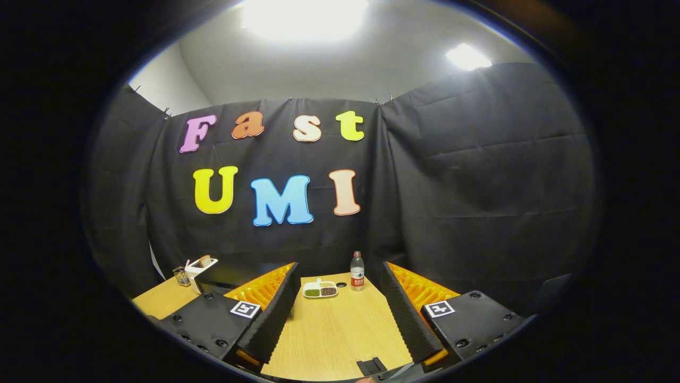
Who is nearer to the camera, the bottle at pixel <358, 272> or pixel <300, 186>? bottle at pixel <358, 272>
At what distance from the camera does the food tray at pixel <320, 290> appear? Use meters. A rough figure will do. 0.68
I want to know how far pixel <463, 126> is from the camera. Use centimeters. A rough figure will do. 69
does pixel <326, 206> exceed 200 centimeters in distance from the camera No
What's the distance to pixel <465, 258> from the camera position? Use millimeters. 652
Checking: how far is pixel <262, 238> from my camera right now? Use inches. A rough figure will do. 36
